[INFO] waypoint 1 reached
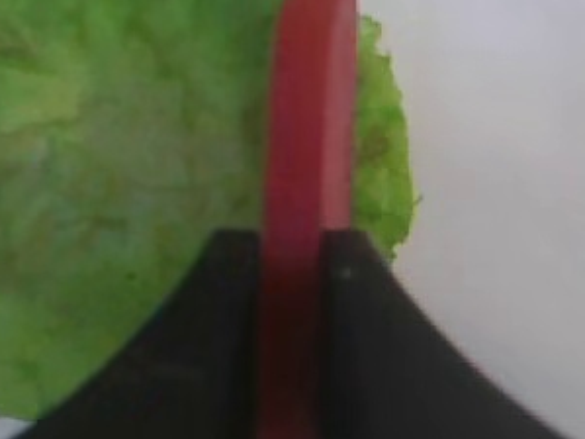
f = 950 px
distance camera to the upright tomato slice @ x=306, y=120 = 113 mm
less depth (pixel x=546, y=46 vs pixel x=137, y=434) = pixel x=137, y=434
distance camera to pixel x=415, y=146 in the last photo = 215 mm
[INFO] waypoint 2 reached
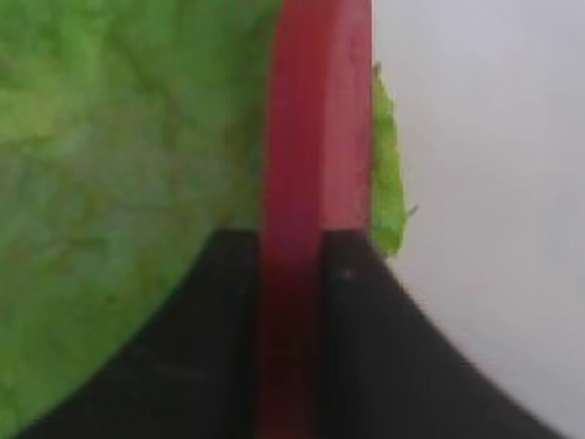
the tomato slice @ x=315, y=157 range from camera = 112 mm
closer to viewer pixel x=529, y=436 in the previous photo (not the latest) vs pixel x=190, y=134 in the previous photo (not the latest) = pixel x=529, y=436 in the previous photo (not the latest)
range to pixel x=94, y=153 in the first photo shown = 225 mm
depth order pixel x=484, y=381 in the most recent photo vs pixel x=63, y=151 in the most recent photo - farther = pixel x=63, y=151 in the most recent photo
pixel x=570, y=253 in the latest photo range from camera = 210 mm
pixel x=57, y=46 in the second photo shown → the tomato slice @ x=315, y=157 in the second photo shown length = 120 mm
